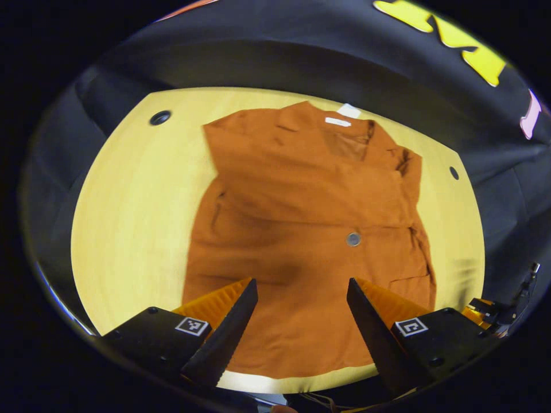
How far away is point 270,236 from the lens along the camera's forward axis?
264 millimetres

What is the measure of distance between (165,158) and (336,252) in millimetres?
360

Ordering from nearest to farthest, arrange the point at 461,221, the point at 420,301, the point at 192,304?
the point at 192,304
the point at 420,301
the point at 461,221

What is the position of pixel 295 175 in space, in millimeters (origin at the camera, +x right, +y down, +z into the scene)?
(33, -59, 301)

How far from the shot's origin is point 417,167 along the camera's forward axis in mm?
326

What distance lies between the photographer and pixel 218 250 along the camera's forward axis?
0.251 metres

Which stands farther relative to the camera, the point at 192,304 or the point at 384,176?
the point at 384,176

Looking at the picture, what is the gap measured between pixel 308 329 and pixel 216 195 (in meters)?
0.271

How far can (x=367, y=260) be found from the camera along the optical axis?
0.845 ft

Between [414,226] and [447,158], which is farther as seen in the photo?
[447,158]

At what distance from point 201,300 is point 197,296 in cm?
15.3

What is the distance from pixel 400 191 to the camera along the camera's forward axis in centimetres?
30.4

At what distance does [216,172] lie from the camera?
0.949ft

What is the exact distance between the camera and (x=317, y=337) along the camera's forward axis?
0.685ft

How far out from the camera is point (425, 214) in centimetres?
30.0

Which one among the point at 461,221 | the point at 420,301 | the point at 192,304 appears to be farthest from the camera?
the point at 461,221

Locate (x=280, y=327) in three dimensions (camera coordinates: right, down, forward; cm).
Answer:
(-0.2, 20.0, 21.5)

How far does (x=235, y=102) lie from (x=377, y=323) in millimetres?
472

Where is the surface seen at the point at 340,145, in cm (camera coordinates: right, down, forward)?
(12.7, -14.2, 33.5)

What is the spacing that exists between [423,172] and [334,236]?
32.4cm

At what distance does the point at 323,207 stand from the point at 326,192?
30 millimetres

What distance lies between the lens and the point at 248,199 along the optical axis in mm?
280

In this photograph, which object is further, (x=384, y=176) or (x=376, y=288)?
(x=384, y=176)
